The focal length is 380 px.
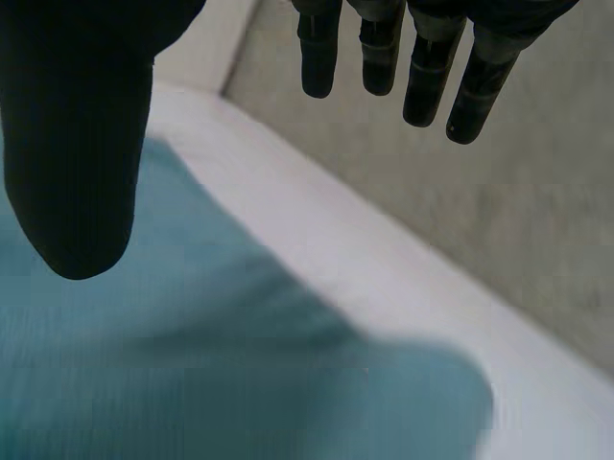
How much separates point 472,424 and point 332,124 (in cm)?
53.5

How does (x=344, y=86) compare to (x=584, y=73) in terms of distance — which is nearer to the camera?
(x=584, y=73)

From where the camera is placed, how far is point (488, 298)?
1.774 feet

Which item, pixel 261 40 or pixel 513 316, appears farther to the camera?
pixel 261 40

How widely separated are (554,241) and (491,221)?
8.3 cm

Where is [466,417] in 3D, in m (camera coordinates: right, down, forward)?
(0.138, 0.162, 0.318)

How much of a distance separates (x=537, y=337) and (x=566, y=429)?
0.161 metres

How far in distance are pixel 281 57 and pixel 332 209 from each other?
15.27 inches

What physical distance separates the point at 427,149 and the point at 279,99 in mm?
328

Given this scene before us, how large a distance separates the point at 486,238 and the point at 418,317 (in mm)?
228

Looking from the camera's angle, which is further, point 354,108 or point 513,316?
point 354,108

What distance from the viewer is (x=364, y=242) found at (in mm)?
503

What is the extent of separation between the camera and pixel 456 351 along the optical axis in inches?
15.27

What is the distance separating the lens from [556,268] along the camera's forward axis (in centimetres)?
51.2

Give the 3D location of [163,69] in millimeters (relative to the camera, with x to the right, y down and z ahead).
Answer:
(-267, -300, 716)

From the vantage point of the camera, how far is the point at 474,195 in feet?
1.861

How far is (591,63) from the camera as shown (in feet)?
1.560

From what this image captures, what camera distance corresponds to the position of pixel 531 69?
0.512 metres

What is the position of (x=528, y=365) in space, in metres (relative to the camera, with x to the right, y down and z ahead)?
(0.256, 0.158, 0.427)

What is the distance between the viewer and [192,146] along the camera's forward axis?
506 millimetres

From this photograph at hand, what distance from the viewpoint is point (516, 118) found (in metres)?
0.527
